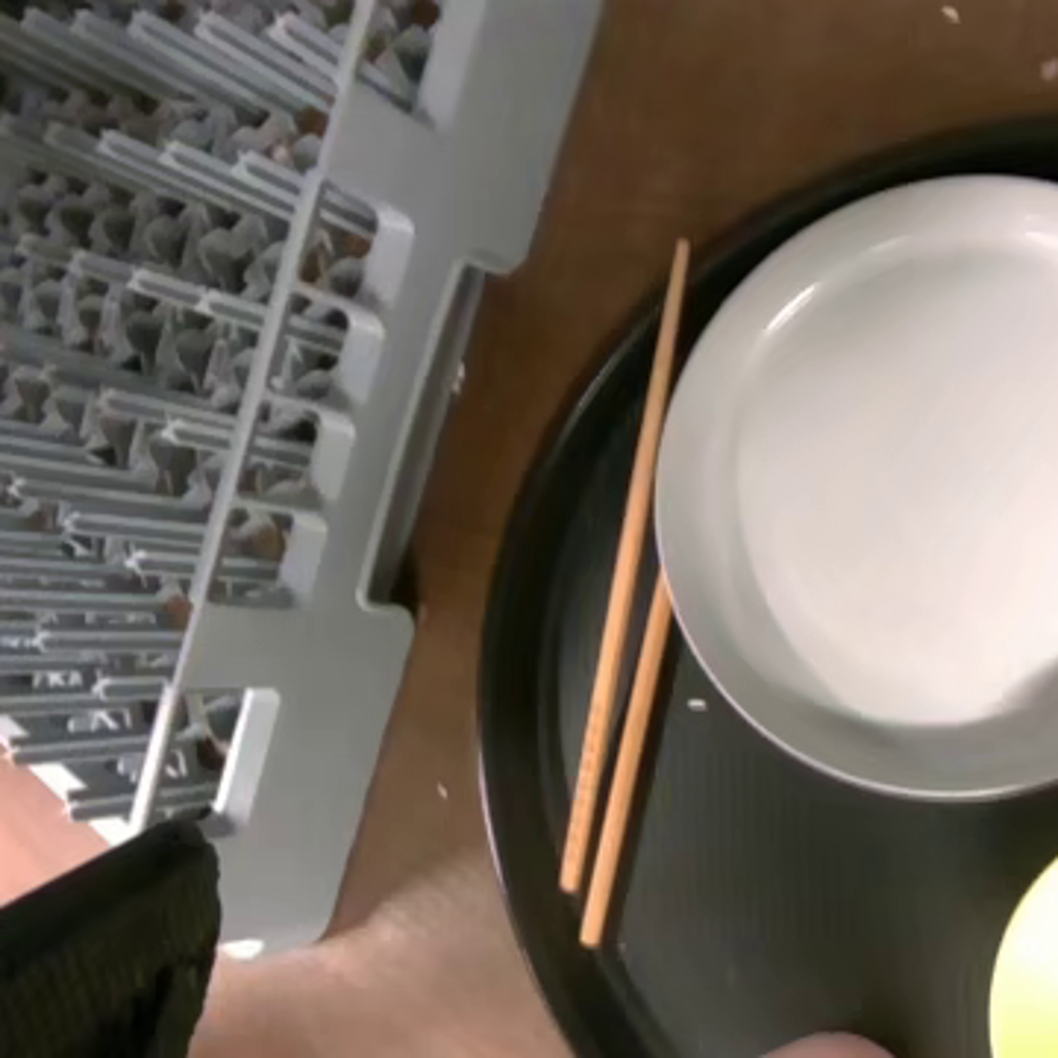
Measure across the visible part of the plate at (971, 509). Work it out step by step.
True size ≈ 18.5 cm
Edges: (968, 177), (968, 797)
Size in pixels = 797 - 177 = 620 px
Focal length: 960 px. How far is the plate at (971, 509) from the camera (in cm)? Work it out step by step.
Depth = focal length · true size / size in pixels = 960 · 18.5 / 620 = 28.6 cm
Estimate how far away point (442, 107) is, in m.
0.357
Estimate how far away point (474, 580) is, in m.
0.407
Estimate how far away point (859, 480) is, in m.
0.318
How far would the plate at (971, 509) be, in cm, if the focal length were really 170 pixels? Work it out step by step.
Depth = focal length · true size / size in pixels = 170 · 18.5 / 620 = 5.1 cm
